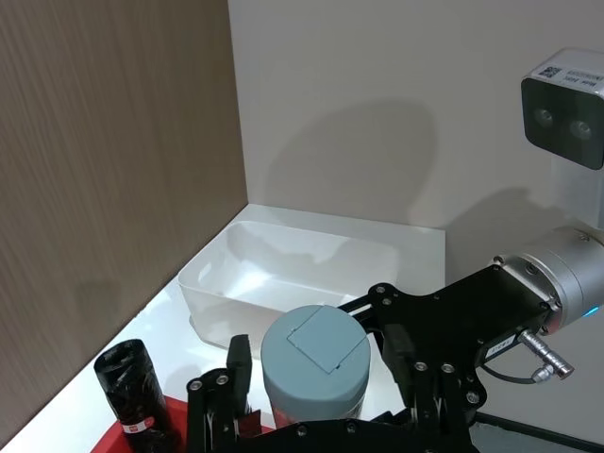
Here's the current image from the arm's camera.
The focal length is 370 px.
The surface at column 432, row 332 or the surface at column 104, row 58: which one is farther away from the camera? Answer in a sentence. I think the surface at column 104, row 58.
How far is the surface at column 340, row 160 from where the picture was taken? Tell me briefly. Estimated at 83.8 cm.
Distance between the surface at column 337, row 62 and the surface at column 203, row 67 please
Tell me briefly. Roughly 26.3 cm.
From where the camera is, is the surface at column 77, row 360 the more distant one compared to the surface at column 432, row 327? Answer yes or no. Yes
